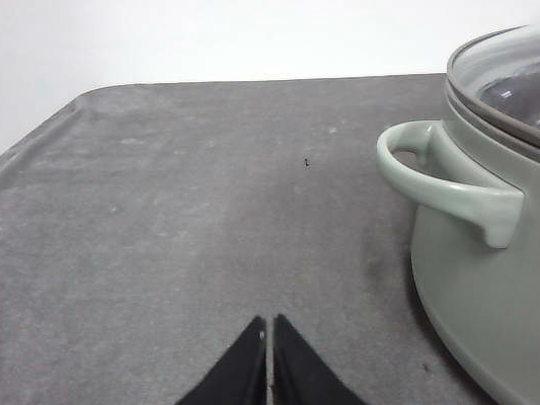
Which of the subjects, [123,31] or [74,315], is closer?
[74,315]

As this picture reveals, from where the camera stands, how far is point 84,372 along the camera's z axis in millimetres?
265

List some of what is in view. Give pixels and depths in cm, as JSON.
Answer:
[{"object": "steamer", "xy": [506, 278], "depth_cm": 18.0}]

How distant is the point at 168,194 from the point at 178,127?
0.176 m

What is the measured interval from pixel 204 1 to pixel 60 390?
583 millimetres

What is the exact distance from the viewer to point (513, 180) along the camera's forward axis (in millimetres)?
167

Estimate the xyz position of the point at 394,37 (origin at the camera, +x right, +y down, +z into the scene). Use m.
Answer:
(0.184, -0.243, 0.690)

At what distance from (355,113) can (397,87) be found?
0.402ft

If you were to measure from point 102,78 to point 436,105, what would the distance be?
50.5 cm

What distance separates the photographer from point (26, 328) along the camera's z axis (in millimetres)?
298

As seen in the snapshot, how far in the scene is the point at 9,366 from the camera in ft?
0.890

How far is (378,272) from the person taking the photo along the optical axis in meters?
0.323

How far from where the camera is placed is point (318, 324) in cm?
28.4

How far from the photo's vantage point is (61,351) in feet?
0.914

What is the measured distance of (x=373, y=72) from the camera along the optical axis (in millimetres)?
718

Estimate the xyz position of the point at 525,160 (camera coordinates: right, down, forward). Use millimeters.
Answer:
(90, -15, 162)

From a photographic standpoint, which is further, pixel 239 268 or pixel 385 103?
pixel 385 103

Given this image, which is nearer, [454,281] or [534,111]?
[454,281]
